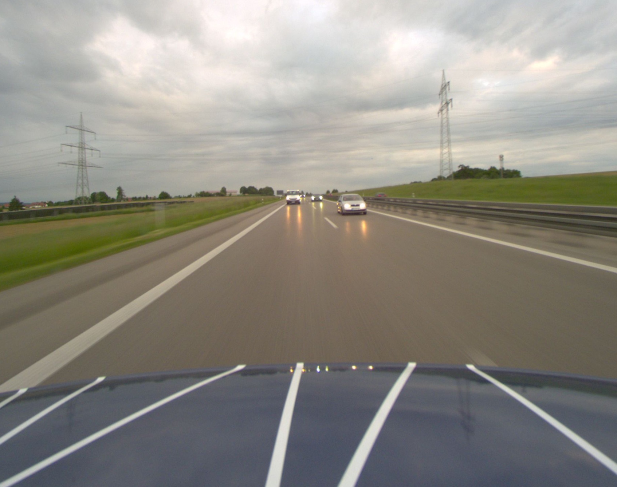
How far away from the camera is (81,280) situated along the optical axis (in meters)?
7.05

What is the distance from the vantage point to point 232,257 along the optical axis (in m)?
9.17

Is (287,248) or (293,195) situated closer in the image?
(287,248)

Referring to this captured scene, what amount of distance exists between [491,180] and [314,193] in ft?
108

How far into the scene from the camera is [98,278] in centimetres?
717

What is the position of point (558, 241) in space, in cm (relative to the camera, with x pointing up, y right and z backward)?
(9, 770, -1051)

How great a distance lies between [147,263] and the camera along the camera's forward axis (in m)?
8.66

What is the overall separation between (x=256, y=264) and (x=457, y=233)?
7897mm

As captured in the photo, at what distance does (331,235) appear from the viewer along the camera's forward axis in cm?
1261

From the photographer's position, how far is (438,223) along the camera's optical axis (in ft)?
52.8

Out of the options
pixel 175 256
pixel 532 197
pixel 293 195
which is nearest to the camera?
pixel 175 256

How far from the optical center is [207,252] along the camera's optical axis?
9.98 meters

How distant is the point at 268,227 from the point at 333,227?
3.37m

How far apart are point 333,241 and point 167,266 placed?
17.3 ft

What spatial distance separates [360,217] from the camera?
20896 millimetres

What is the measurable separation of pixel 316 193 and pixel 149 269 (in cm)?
5985

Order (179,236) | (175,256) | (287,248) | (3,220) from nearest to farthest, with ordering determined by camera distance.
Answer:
(175,256) < (287,248) < (179,236) < (3,220)

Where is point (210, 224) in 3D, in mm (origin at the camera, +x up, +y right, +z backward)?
(1192, -5806, -19456)

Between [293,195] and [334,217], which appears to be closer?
[334,217]

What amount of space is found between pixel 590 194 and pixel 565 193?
4153 millimetres

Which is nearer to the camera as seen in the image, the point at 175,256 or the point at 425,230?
the point at 175,256

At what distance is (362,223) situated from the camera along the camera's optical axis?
1704cm

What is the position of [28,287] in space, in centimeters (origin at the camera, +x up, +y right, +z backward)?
(-85, -554, -660)
